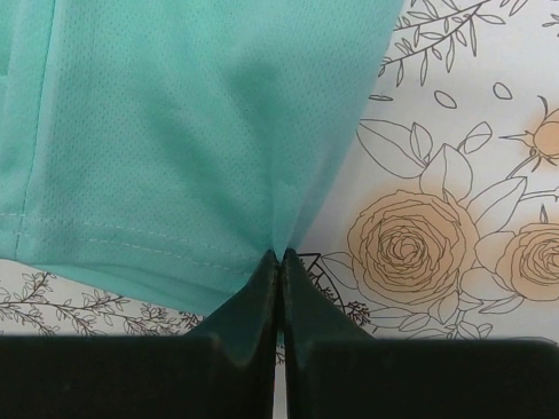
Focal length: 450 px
**Estimate the camera's range to point column 477, row 100. In m, please.**
0.127

**What's the distance to point column 384, row 137 from the camera position (m)?**
0.135

**How far into the scene is point column 308, row 125, counting from the camera (m)?**
0.131

**What's the depth of point column 458, row 15 in this frame (m)?**
0.122

**Point column 375, row 96 is how far from the camera (m)?**
0.133

**distance from point column 477, row 100 to point column 308, row 125 (m)?**
0.049

